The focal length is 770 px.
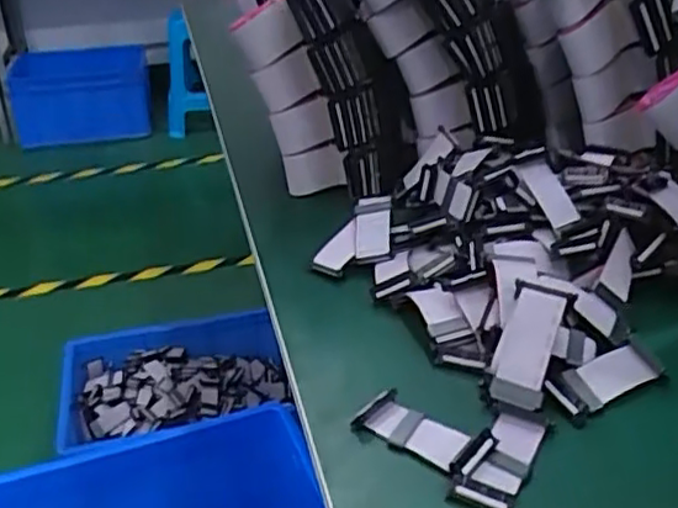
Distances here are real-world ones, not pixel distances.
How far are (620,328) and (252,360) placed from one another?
3.939 ft

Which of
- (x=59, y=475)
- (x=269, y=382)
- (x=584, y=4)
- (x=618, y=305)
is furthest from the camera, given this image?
(x=269, y=382)

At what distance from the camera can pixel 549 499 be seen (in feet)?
1.636

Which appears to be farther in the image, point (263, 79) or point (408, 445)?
point (263, 79)

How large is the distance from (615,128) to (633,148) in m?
0.032

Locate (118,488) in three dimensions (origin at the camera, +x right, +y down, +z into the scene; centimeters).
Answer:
(-37.3, 39.8, 130.1)

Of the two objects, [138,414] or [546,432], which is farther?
[138,414]

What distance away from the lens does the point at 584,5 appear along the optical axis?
71.5 centimetres

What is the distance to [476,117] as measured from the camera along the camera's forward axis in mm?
848

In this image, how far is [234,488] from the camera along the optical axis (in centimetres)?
133.2

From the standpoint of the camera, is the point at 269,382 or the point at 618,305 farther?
the point at 269,382

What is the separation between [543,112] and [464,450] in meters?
0.482

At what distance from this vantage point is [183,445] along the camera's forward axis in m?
1.305

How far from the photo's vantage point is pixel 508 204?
0.708 meters

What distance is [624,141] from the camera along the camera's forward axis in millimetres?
789

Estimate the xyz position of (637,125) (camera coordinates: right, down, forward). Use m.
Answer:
(0.299, -0.129, 0.776)

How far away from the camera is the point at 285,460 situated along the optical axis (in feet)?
4.343

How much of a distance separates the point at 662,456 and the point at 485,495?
13.2cm

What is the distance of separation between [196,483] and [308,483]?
193 mm

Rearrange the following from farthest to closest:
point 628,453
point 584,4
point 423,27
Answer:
point 423,27 → point 584,4 → point 628,453

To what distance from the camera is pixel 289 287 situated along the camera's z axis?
75.8 centimetres

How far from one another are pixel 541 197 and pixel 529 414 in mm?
216

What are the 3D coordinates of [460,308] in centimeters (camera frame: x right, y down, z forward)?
(9.9, 4.5, 63.5)
